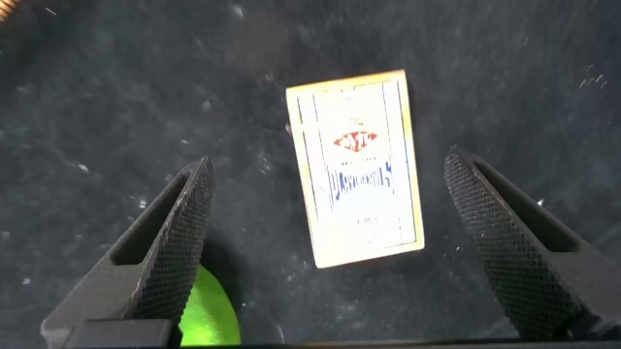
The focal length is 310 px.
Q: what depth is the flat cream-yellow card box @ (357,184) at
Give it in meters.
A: about 0.167 meters
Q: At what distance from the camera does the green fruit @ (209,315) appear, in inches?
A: about 5.7 inches
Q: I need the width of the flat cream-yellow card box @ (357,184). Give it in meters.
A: about 0.062 meters
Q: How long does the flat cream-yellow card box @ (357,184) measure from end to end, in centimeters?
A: about 9.8 centimeters
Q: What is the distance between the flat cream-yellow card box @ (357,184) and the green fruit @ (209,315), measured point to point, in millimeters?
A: about 97 millimeters
